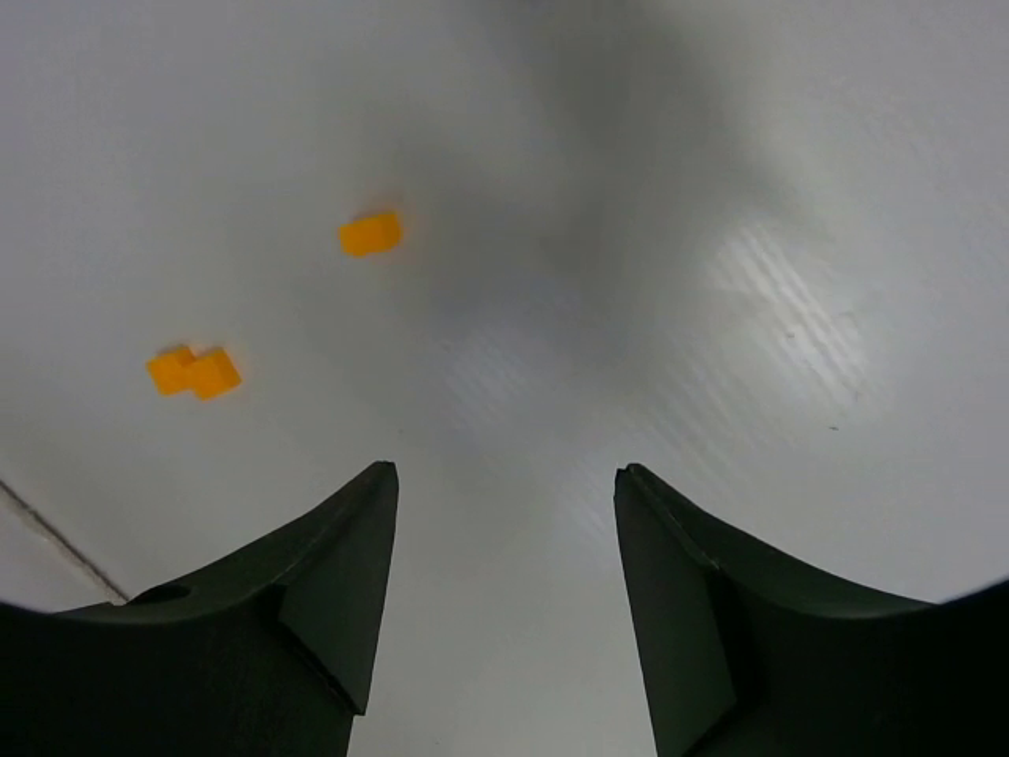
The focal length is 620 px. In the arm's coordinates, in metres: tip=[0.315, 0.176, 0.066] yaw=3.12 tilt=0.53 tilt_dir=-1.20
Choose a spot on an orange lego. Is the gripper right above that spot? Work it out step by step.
Orange lego: pixel (369, 235)
Spot straight below the gripper: (556, 364)
Gap right in the image ≈ -0.062 m
Gap up in the image ≈ 0.047 m
Image right, in the arm's axes = (cos(yaw), sin(yaw)) = (cos(3.12), sin(3.12)) = (-1.000, 0.022)
Image up, in the arm's axes = (-sin(yaw), cos(yaw)) = (-0.022, -1.000)
Move = gap right × image right + gap up × image up = -0.062 × (-1.000, 0.022) + 0.047 × (-0.022, -1.000) = (0.061, -0.048) m
Target = tip + move = (0.315, 0.176) + (0.061, -0.048) = (0.376, 0.128) m
Distance to move = √(0.061² + (-0.048)²) = 0.078 m
Lined up (within 0.02 m)? 0.078 ≥ 0.02, so no
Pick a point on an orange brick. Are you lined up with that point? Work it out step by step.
Orange brick: pixel (169, 369)
Spot straight below the gripper: (556, 364)
Gap right in the image ≈ -0.160 m
Gap up in the image ≈ -0.010 m
Image right, in the arm's axes = (cos(yaw), sin(yaw)) = (cos(3.12), sin(3.12)) = (-1.000, 0.022)
Image up, in the arm's axes = (-sin(yaw), cos(yaw)) = (-0.022, -1.000)
Move = gap right × image right + gap up × image up = -0.160 × (-1.000, 0.022) + (-0.010) × (-0.022, -1.000) = (0.160, 0.006) m
Target = tip + move = (0.315, 0.176) + (0.160, 0.006) = (0.475, 0.182) m
Distance to move = √(0.160² + 0.006²) = 0.160 m
Lined up (within 0.02 m)? 0.160 ≥ 0.02, so no
